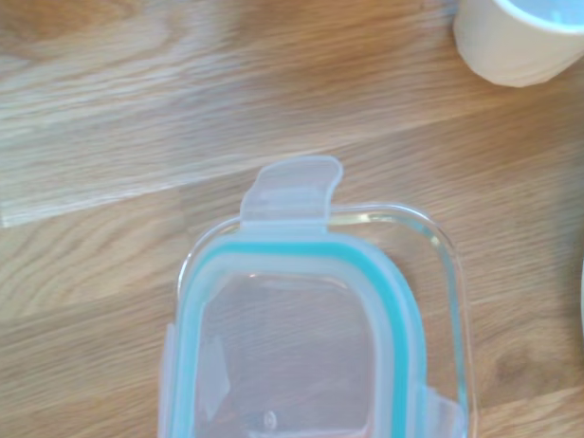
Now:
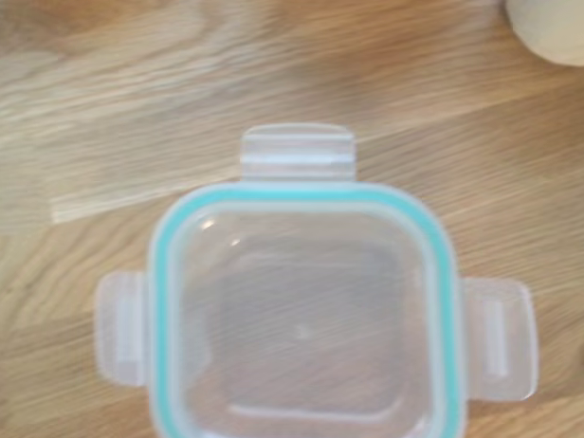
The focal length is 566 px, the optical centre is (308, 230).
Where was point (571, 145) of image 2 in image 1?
[499, 163]
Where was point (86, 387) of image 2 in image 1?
[29, 387]
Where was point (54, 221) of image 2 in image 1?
[4, 225]
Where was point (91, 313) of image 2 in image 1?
[35, 315]
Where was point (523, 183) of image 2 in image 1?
[454, 199]
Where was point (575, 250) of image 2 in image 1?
[501, 264]
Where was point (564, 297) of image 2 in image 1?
[489, 308]
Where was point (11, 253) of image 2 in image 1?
out of view
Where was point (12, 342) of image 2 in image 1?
out of view
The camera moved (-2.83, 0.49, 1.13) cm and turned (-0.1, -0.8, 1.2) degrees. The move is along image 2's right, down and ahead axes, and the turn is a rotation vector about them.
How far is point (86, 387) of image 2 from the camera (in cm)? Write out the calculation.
In image 1: (29, 387)
Lens distortion: small
Corrected for the turn = (29, 387) rotated by (0.1, 0.8, -1.2) degrees = (42, 391)
Parallax in x = 42 - 86 = -44 px
Pixels from centre = 42 - 308 = -266 px
Depth = (focal length * move right - pixels from centre * move ahead) / parallax = (566 * (-2.83) - (-266) * 1.13) / (-44) = (-1601.78 - (-300.58)) / (-44) = -1301.2 / (-44) = 29.6 cm
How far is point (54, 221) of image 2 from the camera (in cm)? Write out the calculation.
In image 1: (4, 225)
Lens distortion: small
Corrected for the turn = (4, 225) rotated by (0.1, 0.8, -1.2) degrees = (14, 230)
Parallax in x = 14 - 54 = -40 px
Pixels from centre = 14 - 308 = -294 px
Depth = (focal length * move right - pixels from centre * move ahead) / parallax = (566 * (-2.83) - (-294) * 1.13) / (-40) = (-1601.78 - (-332.22)) / (-40) = -1269.56 / (-40) = 31.7 cm
